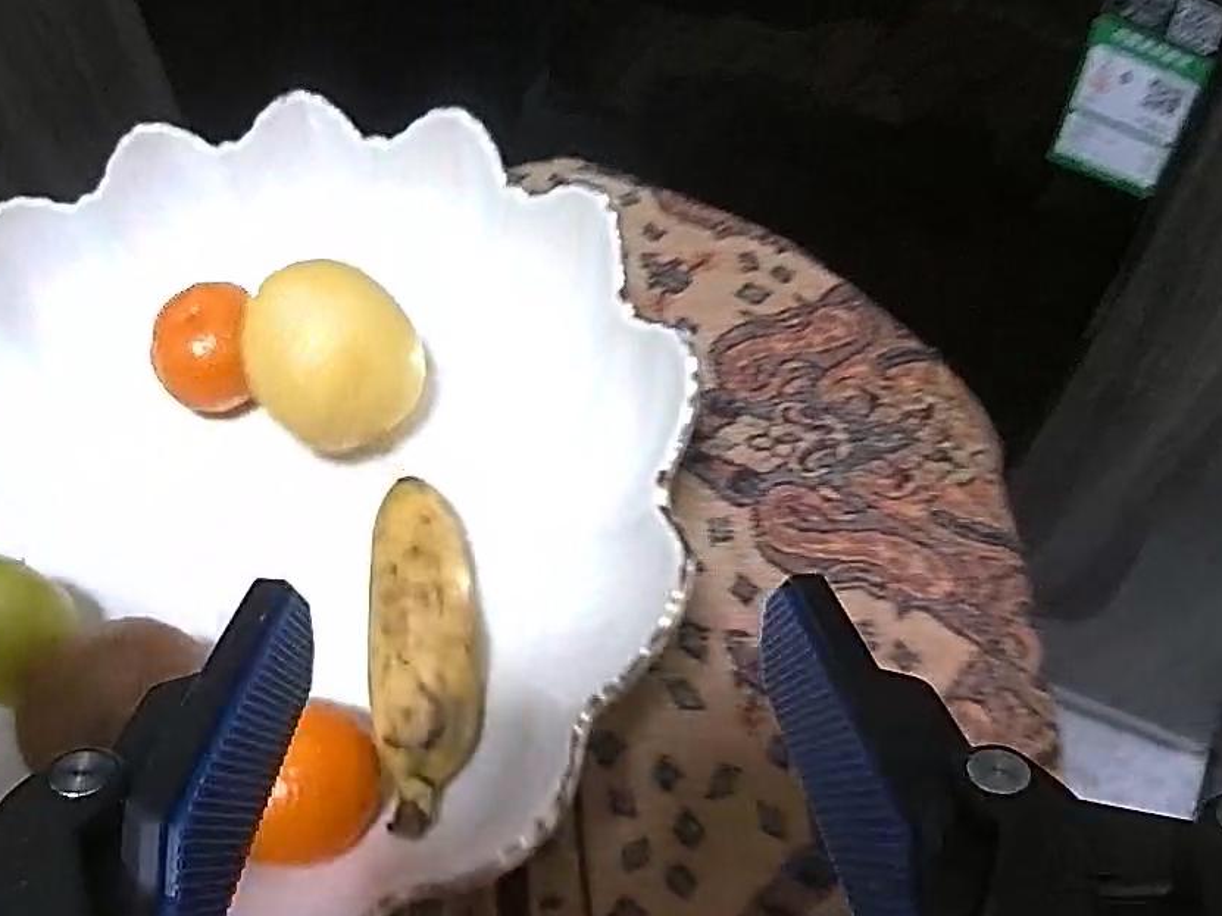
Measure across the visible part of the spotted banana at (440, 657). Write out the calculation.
Real size ≈ 3.2 cm
Endpoints: (368, 657), (487, 657)
Size in the image = 487 - 368 = 119 px
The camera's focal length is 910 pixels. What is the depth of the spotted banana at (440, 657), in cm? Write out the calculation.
Depth = focal length × real size / size in the image = 910 × 3.2 / 119 = 24.5 cm
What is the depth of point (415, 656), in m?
0.229
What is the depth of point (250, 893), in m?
0.201
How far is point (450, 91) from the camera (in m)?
0.468
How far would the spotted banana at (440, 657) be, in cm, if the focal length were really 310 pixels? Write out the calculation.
Depth = focal length × real size / size in the image = 310 × 3.2 / 119 = 8.3 cm
